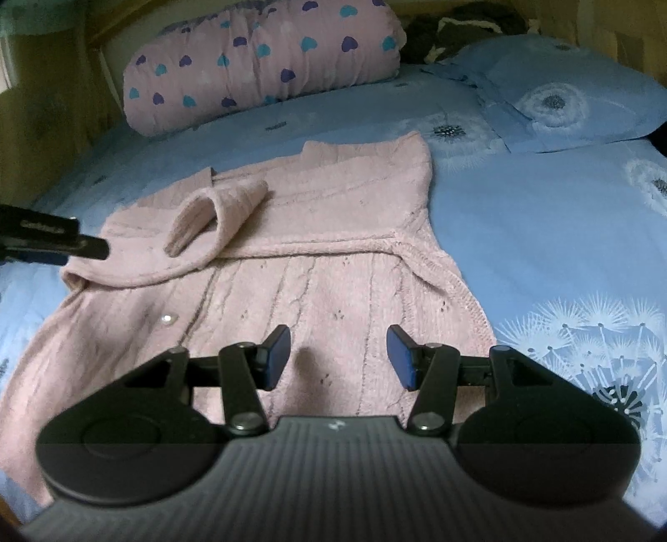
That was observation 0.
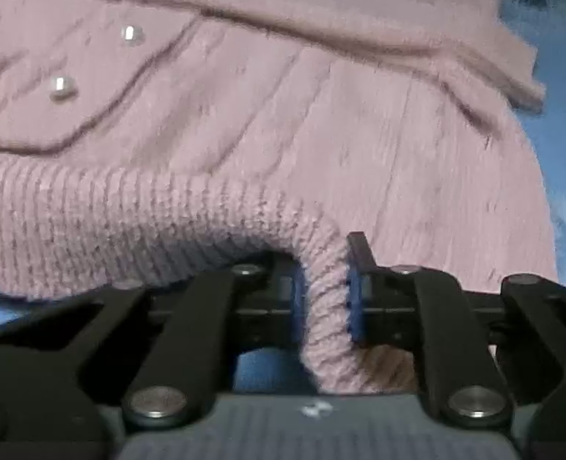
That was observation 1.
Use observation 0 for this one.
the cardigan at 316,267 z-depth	231 millimetres
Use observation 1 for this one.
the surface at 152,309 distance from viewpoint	93 millimetres
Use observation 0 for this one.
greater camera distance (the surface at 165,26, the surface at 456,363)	The surface at 165,26
